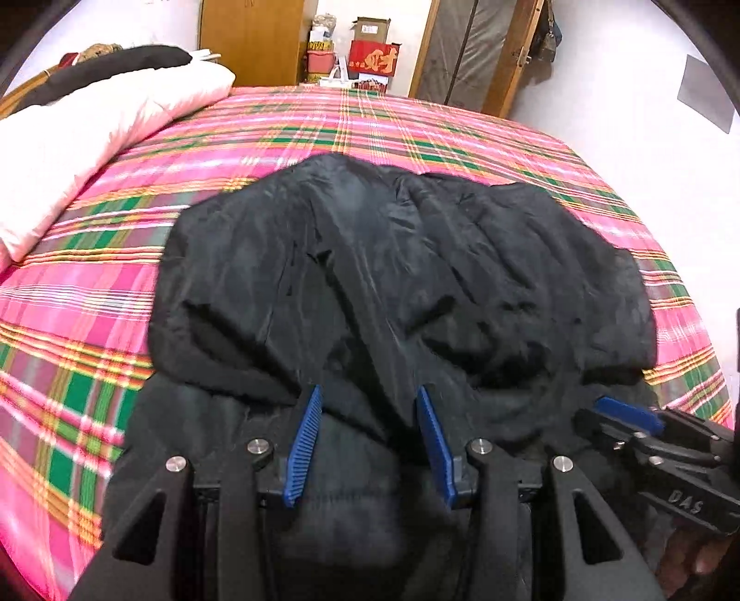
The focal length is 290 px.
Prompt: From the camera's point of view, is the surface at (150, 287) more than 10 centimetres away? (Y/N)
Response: Y

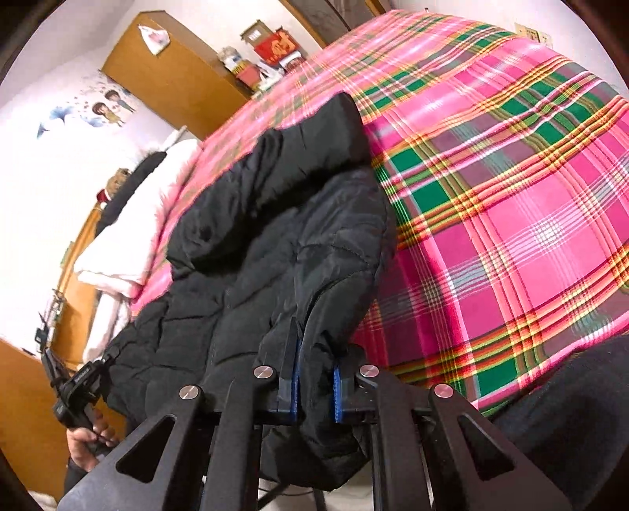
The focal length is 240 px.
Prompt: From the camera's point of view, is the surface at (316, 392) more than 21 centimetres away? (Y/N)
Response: N

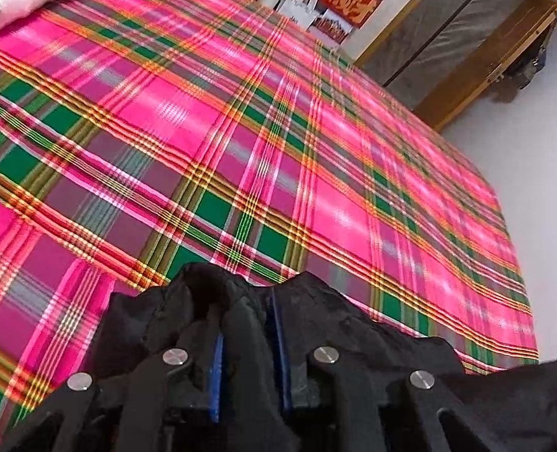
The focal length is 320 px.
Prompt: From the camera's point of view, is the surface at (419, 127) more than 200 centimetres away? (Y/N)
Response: N

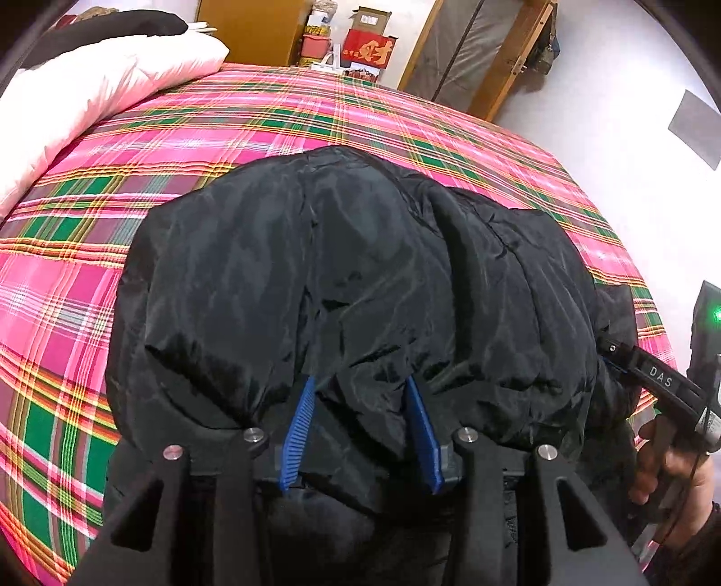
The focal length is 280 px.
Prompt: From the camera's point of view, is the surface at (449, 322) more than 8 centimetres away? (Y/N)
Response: Y

